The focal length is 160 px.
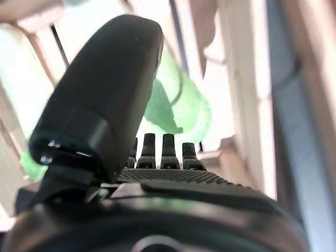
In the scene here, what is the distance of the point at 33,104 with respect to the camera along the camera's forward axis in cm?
31.0

